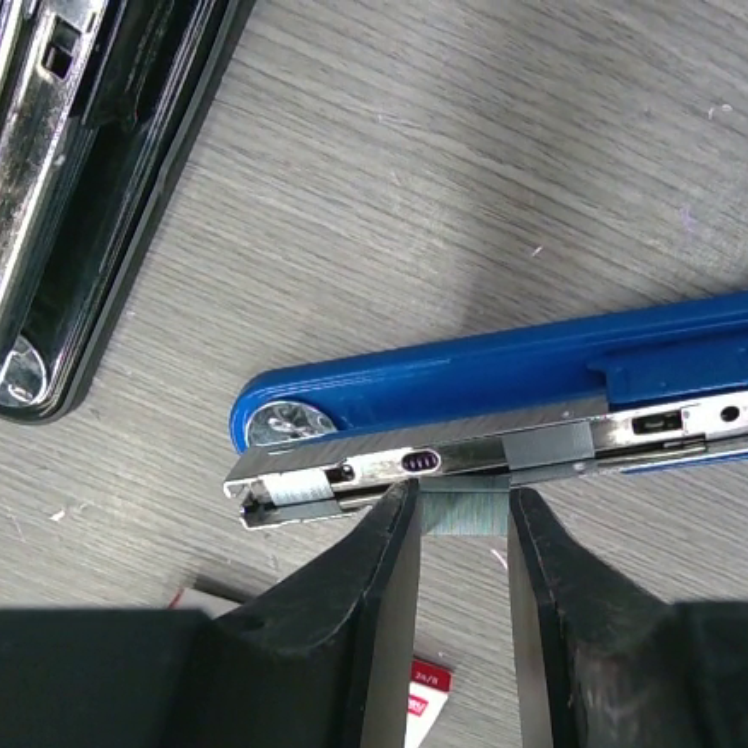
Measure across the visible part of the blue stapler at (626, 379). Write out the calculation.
Real size: about 3.7 cm
Edges: (617, 314), (639, 470)
Size in the image = sqrt((639 - 617)^2 + (470 - 314)^2) = 158 px
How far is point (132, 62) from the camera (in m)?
0.128
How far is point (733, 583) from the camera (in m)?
0.203
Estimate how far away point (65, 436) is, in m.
0.206
